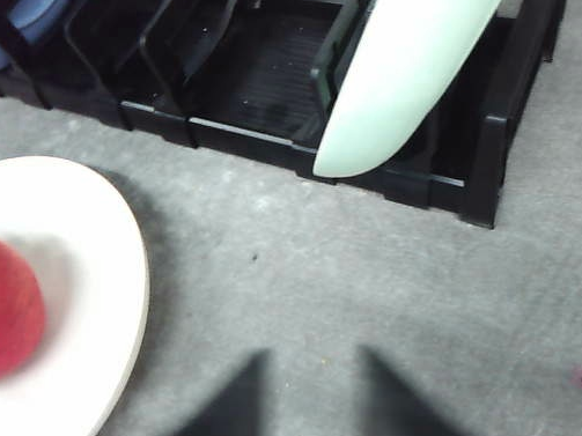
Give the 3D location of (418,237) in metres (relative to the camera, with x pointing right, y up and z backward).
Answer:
(0.062, -0.010, -0.253)

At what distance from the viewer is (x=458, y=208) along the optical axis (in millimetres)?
249

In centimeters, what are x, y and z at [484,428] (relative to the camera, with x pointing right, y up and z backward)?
(7.8, -8.5, -20.6)

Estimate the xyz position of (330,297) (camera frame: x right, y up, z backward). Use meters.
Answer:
(0.019, -0.039, -0.250)

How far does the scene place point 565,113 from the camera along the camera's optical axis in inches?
10.40

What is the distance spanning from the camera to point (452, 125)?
0.809 feet

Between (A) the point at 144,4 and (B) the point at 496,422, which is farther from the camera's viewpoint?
(A) the point at 144,4

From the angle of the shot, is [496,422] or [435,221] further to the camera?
[435,221]

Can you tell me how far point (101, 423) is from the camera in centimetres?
23.0

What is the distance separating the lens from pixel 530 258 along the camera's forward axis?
23.3cm

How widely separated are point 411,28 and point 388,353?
0.477 feet

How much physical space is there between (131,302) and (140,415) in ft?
0.177

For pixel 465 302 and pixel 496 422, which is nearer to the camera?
pixel 496 422

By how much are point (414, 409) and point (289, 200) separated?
0.199 m

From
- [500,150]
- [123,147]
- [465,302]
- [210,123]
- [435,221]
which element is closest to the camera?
[500,150]

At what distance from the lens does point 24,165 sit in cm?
31.6

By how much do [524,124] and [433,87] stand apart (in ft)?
0.448

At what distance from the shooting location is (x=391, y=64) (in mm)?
142

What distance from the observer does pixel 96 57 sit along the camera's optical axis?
299mm

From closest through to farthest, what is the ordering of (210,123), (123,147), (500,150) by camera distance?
(500,150) → (210,123) → (123,147)

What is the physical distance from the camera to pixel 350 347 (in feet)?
0.774

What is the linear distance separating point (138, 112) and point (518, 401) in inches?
10.02

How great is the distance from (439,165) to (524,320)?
0.258ft
